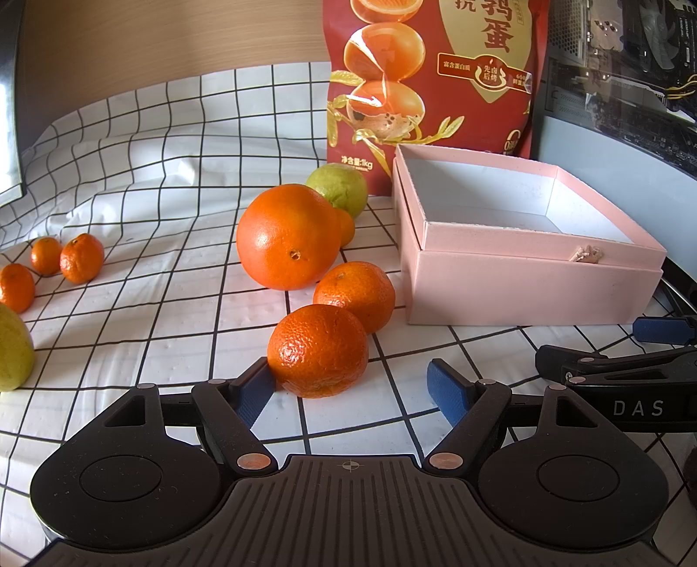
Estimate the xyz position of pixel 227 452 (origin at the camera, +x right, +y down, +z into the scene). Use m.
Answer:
(-0.027, 0.036, 0.062)

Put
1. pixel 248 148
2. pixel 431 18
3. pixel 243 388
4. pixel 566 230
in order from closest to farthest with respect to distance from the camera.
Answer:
pixel 243 388, pixel 431 18, pixel 566 230, pixel 248 148

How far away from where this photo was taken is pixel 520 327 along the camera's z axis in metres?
0.189

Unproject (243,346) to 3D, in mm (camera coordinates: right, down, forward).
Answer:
(-61, 33, 179)

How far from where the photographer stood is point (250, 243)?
183 millimetres

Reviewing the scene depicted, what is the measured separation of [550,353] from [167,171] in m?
0.389

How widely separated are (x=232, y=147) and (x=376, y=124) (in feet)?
0.544

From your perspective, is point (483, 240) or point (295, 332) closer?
point (295, 332)

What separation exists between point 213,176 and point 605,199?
0.400m

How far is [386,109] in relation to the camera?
0.988ft

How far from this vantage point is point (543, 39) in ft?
0.801

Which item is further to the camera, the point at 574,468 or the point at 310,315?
the point at 310,315

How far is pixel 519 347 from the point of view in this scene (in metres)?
0.176

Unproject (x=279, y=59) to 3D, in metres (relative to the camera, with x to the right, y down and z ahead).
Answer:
(-0.087, -0.286, 0.328)

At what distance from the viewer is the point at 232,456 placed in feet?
0.200

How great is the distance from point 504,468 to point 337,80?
1.222 ft

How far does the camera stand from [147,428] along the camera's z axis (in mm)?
63

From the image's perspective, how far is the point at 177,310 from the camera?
202 millimetres

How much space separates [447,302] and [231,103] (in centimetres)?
35.5

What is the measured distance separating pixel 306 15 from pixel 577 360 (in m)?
0.443

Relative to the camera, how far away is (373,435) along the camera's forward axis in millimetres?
135

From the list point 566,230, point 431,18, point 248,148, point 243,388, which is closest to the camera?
point 243,388

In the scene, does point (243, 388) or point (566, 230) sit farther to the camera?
point (566, 230)
